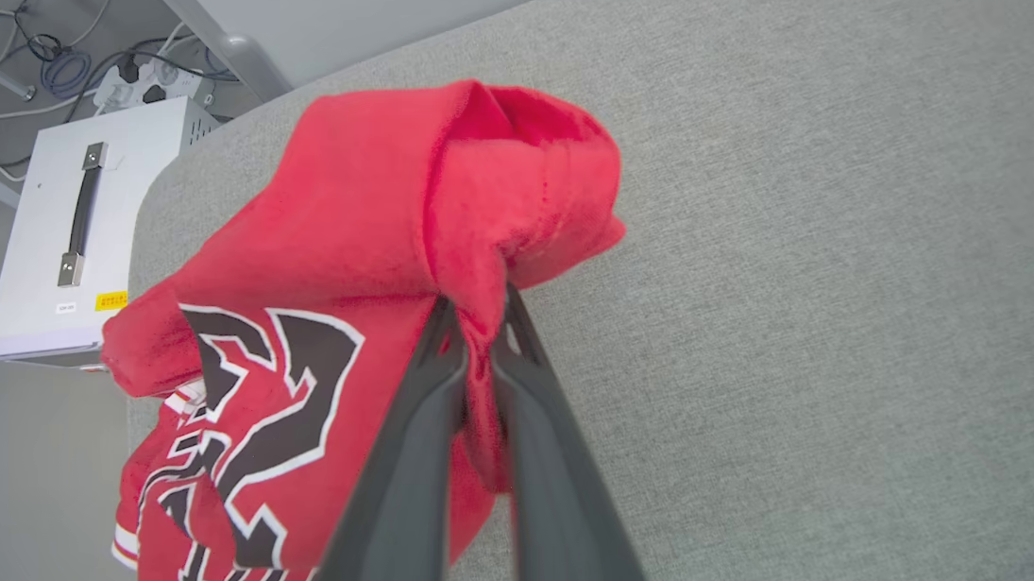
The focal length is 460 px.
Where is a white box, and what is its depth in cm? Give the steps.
Pixel: (47, 321)
Edges: (11, 360), (140, 107)
Size in pixels = √((140 − 11)² + (360 − 107)²) = 284 px
True size ≈ 36.3 cm
Depth = focal length × true size / size in pixels = 460 × 36.3 / 284 = 58.8 cm
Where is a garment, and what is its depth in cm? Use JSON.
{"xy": [257, 319], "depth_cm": 13.4}
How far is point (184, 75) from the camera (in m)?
0.840
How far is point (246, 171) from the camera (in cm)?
31.4
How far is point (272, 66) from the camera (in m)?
0.571
